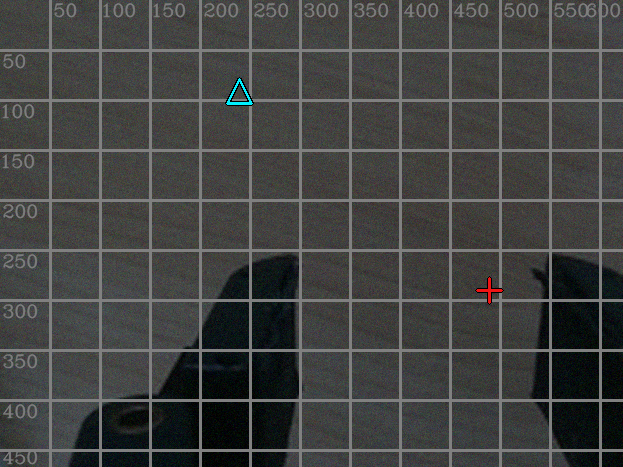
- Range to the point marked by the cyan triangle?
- roughly 236 millimeters
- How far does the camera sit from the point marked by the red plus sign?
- roughly 180 millimeters
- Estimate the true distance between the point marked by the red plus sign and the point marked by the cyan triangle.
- roughly 114 millimeters
